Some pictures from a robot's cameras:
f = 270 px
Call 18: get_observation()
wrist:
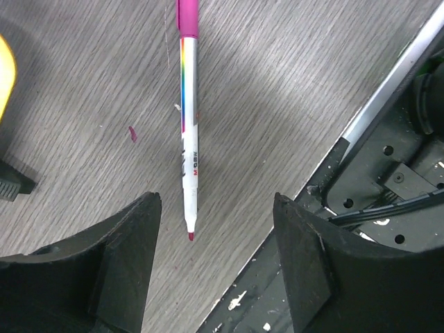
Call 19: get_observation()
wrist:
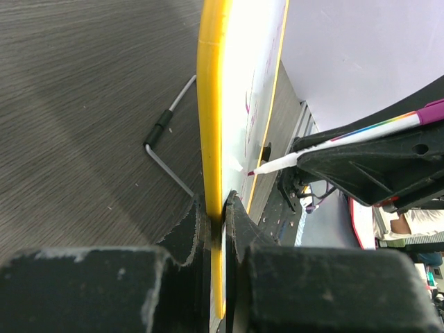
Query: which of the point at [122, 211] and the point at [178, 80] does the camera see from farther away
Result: point at [178, 80]
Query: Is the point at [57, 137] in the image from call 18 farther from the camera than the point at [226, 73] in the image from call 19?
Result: yep
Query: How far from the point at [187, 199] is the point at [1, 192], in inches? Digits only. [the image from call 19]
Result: 6.4
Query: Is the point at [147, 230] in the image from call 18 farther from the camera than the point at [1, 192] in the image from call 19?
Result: nope
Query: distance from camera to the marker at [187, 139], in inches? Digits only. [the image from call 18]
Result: 6.6
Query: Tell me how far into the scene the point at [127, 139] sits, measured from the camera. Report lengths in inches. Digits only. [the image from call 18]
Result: 7.1
